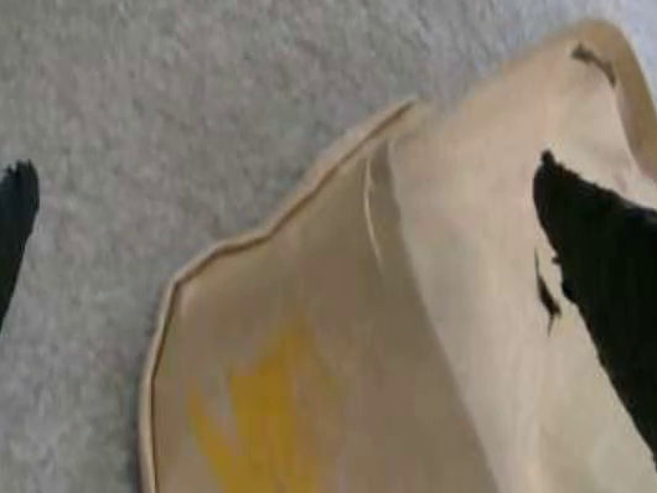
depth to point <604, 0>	0.379 m
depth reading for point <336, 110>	0.209 m
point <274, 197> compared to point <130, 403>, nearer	Point <130, 403>
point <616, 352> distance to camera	0.108 m
